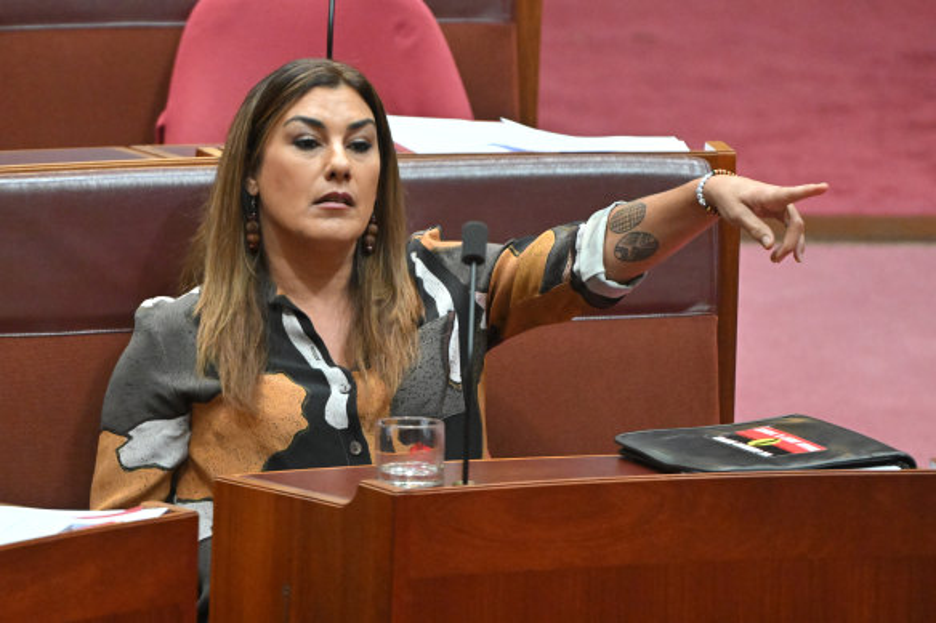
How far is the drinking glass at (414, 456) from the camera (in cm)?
972.9
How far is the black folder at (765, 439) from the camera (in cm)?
985.4
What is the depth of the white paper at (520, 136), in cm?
1094.4
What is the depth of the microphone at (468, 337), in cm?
977.9
